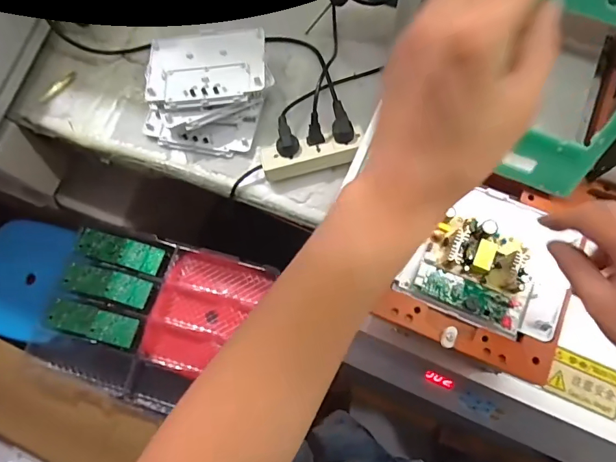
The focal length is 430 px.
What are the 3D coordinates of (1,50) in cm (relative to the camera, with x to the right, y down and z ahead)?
(-51.1, -30.0, 71.8)

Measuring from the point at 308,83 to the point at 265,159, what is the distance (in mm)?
171

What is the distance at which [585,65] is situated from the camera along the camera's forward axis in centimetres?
53.9

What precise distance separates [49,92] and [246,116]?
35.5 centimetres

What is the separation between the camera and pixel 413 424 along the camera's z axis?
1.268m

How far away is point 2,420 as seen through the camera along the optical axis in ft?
3.452

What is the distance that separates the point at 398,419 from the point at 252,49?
111.4 centimetres

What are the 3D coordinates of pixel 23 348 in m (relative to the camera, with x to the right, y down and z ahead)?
(-0.612, 0.252, 0.924)

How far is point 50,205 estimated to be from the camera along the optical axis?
1.027 metres

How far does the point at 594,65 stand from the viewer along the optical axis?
0.535 metres

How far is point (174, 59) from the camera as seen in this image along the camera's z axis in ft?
2.249

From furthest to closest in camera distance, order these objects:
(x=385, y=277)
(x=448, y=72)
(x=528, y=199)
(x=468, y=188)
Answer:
(x=528, y=199) → (x=385, y=277) → (x=468, y=188) → (x=448, y=72)

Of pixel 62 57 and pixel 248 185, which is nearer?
pixel 248 185

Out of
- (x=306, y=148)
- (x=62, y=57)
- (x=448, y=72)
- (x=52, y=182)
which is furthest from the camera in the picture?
(x=52, y=182)

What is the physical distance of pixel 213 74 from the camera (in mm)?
669

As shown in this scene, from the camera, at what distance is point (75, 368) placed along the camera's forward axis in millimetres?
930

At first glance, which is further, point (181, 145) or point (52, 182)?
point (52, 182)

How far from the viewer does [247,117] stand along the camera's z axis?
696 mm

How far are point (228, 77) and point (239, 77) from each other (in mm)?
17

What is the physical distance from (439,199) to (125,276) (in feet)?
2.895

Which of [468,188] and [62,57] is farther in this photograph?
[62,57]

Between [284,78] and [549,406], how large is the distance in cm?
61.6

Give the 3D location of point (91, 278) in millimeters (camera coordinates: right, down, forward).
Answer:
(-482, 105, 957)
